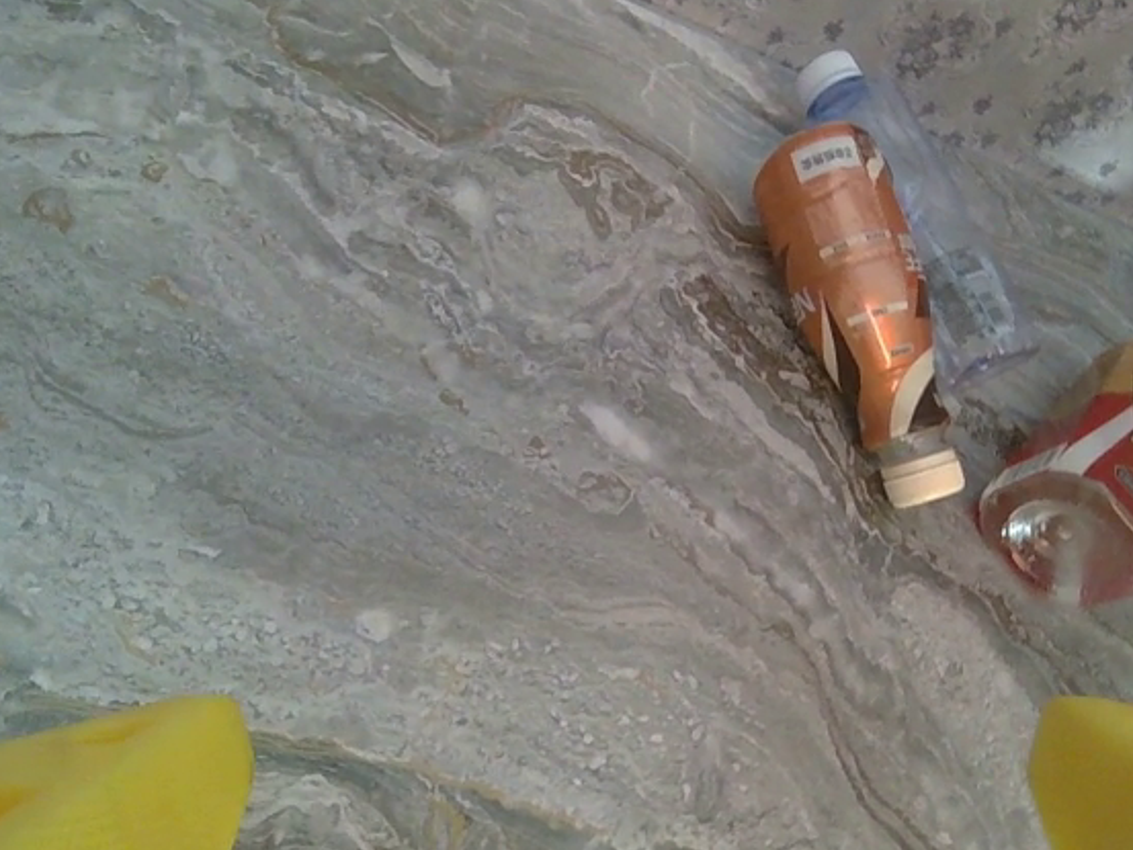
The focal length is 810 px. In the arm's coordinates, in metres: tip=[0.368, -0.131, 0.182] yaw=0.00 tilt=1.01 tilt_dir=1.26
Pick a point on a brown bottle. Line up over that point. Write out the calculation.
Brown bottle: pixel (843, 279)
Where the gripper would land: (383, 814)
Offset right in the image ≈ 0.147 m
Offset up in the image ≈ 0.203 m
Image right, in the arm's axes = (cos(yaw), sin(yaw)) = (cos(0.00), sin(0.00)) = (1.000, 0.000)
Image up, in the arm's axes = (-sin(yaw), cos(yaw)) = (0.000, 1.000)
Move = offset right × image right + offset up × image up = 0.147 × (1.000, 0.000) + 0.203 × (0.000, 1.000) = (0.147, 0.203) m
Target = tip + move = (0.368, -0.131) + (0.147, 0.203) = (0.515, 0.072) m
Length of the move = √(0.147² + 0.203²) = 0.251 m
Already lined up (within 0.02 m)? 0.251 ≥ 0.02, so no
